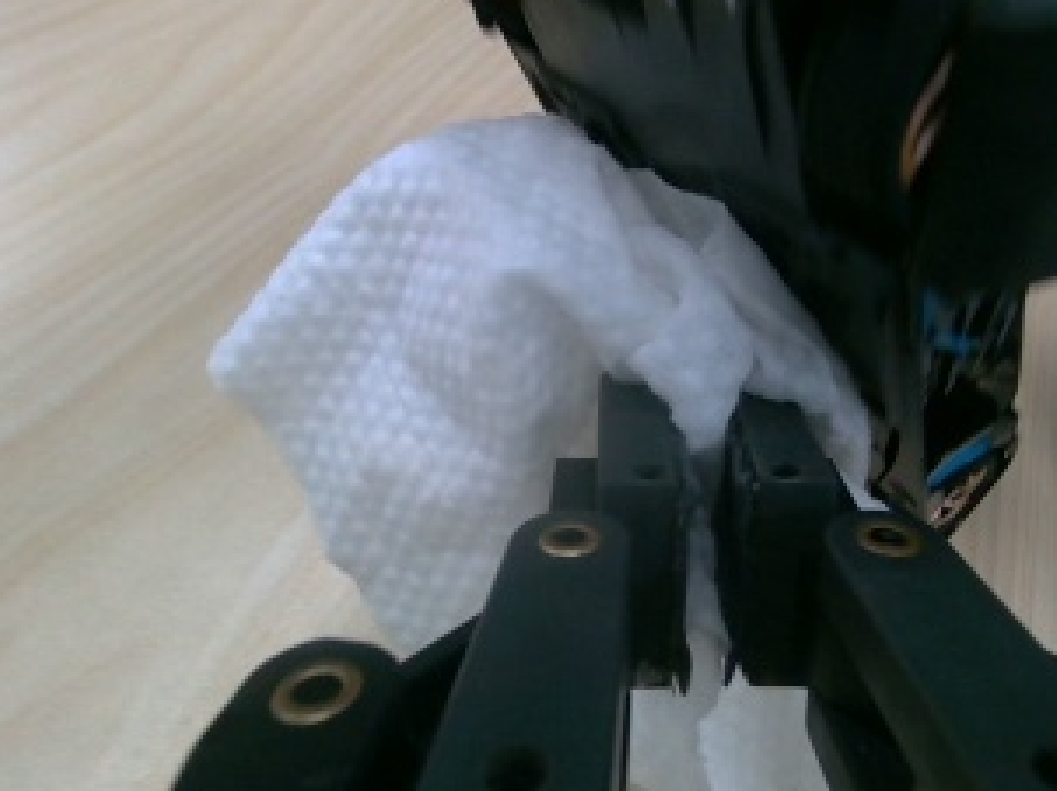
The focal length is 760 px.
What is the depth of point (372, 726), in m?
0.053
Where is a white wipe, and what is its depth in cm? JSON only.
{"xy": [505, 271], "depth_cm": 8.9}
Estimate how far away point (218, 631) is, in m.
0.151
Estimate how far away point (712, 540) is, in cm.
8.8
